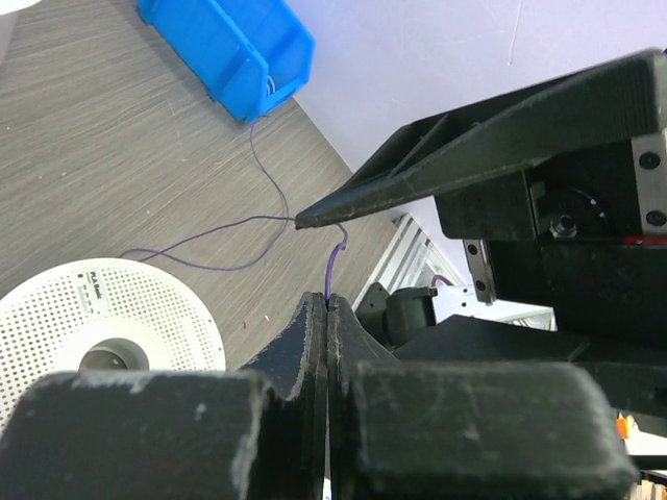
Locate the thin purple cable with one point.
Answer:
(328, 277)

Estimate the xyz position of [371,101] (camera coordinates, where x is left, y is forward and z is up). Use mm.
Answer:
(-66, 727, 268)

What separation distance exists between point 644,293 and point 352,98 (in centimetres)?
66.6

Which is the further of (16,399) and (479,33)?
(479,33)

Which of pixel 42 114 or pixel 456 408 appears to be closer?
pixel 456 408

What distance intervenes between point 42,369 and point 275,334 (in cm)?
27.0

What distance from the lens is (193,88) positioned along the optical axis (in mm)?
587

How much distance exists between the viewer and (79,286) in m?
0.34

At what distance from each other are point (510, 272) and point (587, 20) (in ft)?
1.75

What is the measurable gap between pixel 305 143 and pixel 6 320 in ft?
1.68

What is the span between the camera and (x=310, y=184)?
2.229 feet

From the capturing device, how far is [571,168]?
161 mm

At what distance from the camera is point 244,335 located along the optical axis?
50.3cm

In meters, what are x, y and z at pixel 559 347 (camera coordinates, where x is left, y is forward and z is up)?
(-0.088, 0.160, -0.037)

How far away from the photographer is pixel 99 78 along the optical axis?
495 millimetres

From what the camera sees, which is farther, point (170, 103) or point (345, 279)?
point (345, 279)

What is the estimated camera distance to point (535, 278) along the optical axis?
186mm

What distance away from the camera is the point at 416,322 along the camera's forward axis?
516 millimetres
